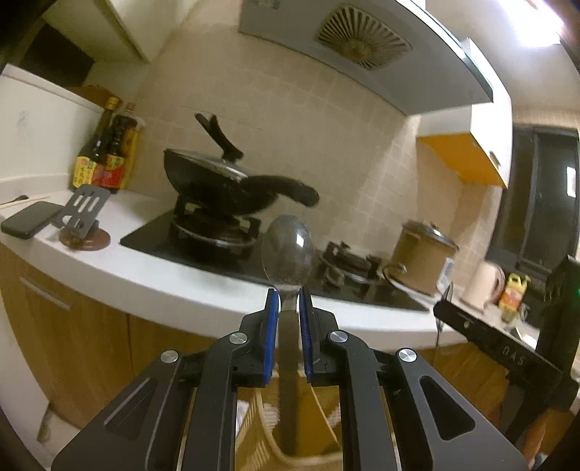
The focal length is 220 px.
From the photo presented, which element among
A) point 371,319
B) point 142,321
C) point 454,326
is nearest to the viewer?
point 454,326

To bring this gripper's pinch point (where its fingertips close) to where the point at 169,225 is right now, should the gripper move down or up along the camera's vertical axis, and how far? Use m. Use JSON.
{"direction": "up", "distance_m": 0.068}

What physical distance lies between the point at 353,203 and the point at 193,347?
2.744 ft

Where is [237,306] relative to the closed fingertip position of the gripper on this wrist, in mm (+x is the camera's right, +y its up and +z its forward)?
(-66, -48, 137)

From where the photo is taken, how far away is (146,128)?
628 millimetres

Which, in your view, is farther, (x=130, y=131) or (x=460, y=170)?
(x=460, y=170)

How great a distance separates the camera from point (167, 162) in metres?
0.409

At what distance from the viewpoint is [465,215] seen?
1.058 metres

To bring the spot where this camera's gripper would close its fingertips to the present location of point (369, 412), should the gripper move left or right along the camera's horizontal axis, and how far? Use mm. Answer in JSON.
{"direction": "right", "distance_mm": 22}

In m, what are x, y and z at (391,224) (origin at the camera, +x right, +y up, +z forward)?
(0.495, 0.078, 1.010)

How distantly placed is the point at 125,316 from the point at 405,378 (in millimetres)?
323

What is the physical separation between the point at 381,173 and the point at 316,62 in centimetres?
58.0

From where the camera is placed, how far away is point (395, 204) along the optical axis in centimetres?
98.9

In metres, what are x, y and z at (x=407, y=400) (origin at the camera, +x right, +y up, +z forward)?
(0.035, -0.047, 0.046)

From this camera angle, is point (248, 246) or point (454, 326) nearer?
point (454, 326)

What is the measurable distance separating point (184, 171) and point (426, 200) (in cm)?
115.3

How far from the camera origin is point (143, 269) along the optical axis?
249 mm

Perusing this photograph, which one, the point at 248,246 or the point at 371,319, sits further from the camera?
the point at 248,246

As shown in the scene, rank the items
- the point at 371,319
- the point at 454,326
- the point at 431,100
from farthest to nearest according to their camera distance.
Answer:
the point at 431,100 > the point at 371,319 > the point at 454,326

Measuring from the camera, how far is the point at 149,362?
261mm

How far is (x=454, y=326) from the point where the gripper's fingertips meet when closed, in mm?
147

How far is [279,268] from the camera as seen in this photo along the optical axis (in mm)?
116

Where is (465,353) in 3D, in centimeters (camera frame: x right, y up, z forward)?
(66.6, -42.6, 56.4)

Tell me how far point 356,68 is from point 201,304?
0.981m

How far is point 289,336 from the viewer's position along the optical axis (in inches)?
4.10

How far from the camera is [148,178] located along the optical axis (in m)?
0.684

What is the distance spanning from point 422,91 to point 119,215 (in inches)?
43.21
